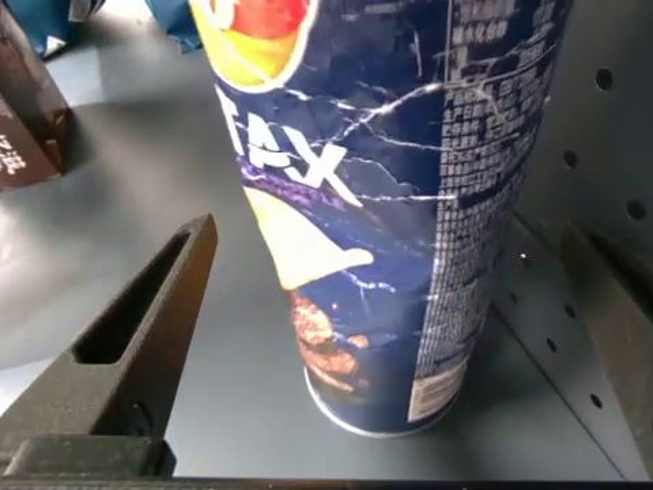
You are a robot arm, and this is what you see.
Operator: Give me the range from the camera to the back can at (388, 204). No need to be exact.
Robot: 3 in
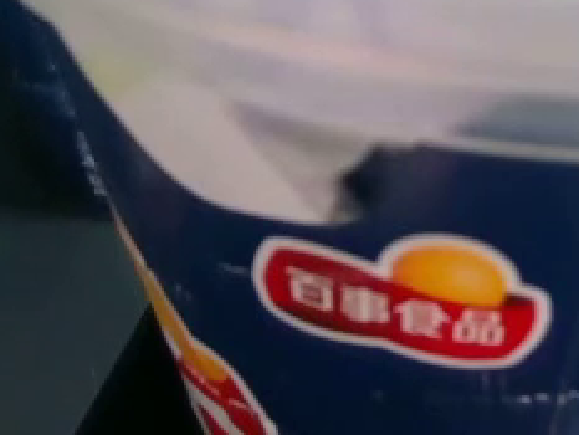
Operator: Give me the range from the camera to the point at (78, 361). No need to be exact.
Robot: 12 in
